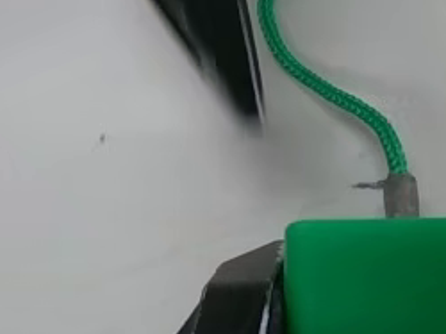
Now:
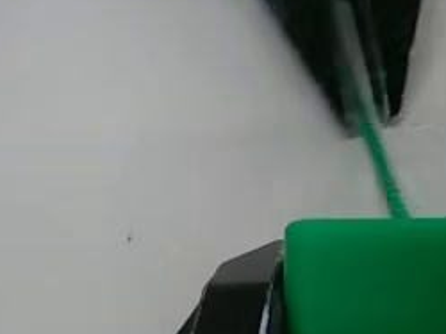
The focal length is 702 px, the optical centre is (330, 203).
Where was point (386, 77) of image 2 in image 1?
moved
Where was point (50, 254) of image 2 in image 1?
[28, 163]
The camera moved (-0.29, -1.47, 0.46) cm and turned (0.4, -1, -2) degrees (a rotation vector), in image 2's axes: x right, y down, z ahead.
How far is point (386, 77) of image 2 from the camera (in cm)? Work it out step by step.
In image 1: it moved, so can't triangulate
Depth ≈ 10.3 cm
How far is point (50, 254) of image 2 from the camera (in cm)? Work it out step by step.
In image 1: (28, 163)
Lens distortion: small
Without the rotation = (28, 163) rotated by (-0.4, 1, 2) degrees = (44, 158)
Shift in y = 158 - 254 = -96 px
Pixels from centre = 158 - 203 = -45 px
Depth = (focal length * move down - pixels from centre * move ahead) / shift = (702 * (-1.47) - (-45) * 0.46) / (-96) = (-1031.94 - (-20.7)) / (-96) = -1011.24 / (-96) = 10.5 cm
